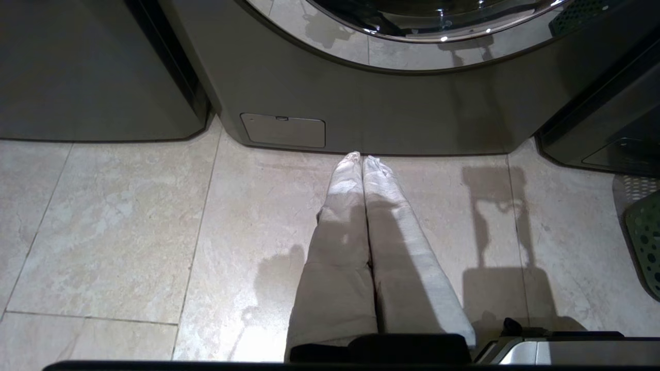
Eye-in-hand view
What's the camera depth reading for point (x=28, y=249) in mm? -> around 695 mm
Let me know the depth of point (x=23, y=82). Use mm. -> around 573 mm
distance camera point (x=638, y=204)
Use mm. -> around 682 mm
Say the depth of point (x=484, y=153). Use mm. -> around 743 mm
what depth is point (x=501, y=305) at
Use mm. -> around 648 mm
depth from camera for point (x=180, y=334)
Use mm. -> around 635 mm
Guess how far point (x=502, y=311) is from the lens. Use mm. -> around 644 mm
